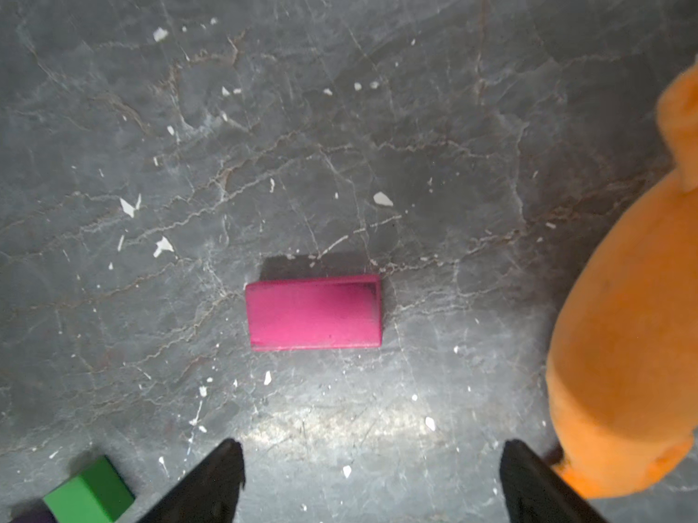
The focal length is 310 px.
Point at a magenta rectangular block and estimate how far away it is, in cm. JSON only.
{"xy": [302, 313], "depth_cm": 13.8}
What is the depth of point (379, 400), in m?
0.16
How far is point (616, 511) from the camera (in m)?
0.15
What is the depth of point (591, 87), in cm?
13.0
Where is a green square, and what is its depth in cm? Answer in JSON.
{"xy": [92, 499], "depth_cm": 16.4}
